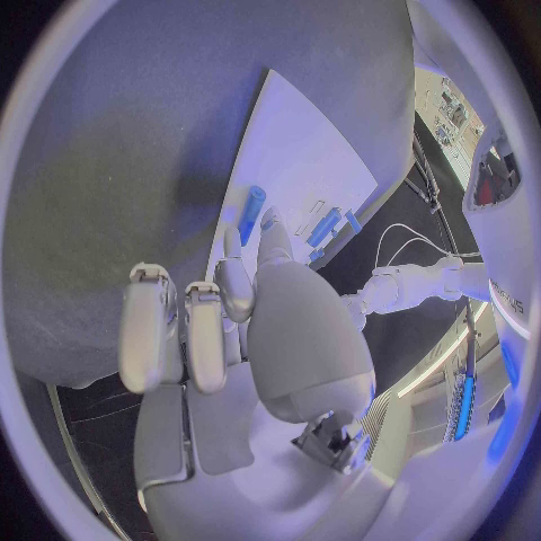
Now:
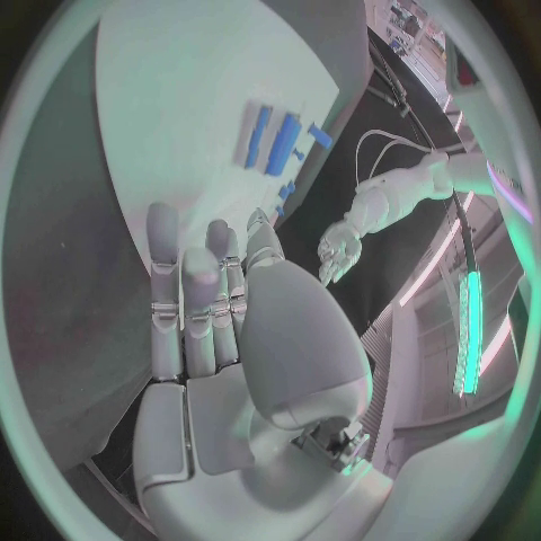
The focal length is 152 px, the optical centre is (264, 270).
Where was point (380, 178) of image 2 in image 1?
[395, 268]
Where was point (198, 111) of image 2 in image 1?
[283, 193]
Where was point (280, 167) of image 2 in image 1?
[318, 241]
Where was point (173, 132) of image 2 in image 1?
[266, 200]
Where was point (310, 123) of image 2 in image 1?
[347, 210]
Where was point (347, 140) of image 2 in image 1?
[376, 225]
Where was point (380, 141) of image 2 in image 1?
[404, 235]
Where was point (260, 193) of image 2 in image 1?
[297, 252]
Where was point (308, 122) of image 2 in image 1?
[345, 210]
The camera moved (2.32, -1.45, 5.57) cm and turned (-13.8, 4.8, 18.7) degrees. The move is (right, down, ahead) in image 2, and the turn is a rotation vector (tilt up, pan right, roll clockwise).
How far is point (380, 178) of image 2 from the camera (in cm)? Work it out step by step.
In image 1: (395, 268)
Lens distortion: too large to triangulate
Depth: about 31.7 cm
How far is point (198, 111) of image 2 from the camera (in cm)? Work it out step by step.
In image 1: (283, 193)
Lens distortion: too large to triangulate
Depth: about 7.0 cm
